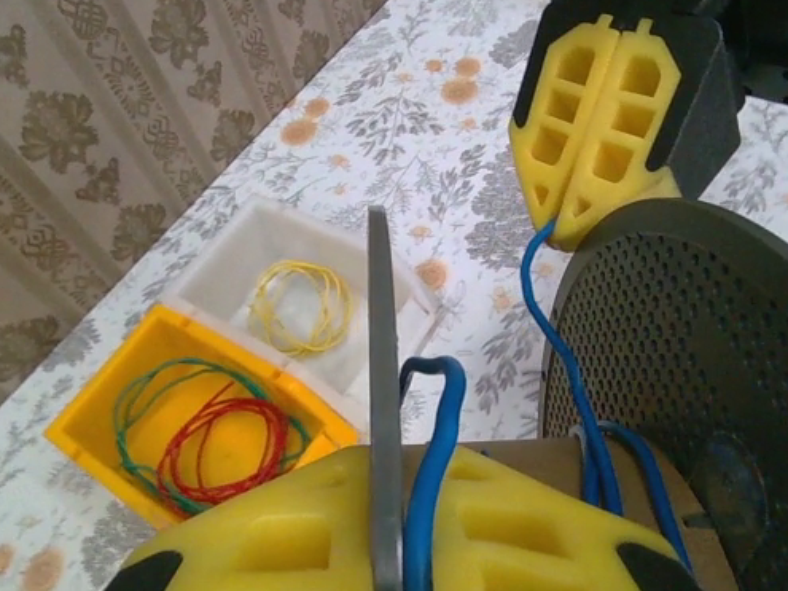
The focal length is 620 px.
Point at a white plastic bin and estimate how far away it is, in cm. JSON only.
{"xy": [266, 233], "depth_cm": 54.0}
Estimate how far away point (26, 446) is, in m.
0.509
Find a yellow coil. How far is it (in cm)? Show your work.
Location: (330, 325)
Edges: (255, 293), (348, 324)
Size in the image = √((348 − 255)² + (324 − 293)²) = 98 px
Actual size ≈ 8.5 cm
Distance from the camera = focal length × actual size ÷ size in the image = 620 × 8.5 ÷ 98 = 53.8 cm
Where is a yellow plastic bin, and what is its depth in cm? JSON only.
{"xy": [167, 336], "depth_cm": 47.6}
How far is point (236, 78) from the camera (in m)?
0.633
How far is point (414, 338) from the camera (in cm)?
47.8
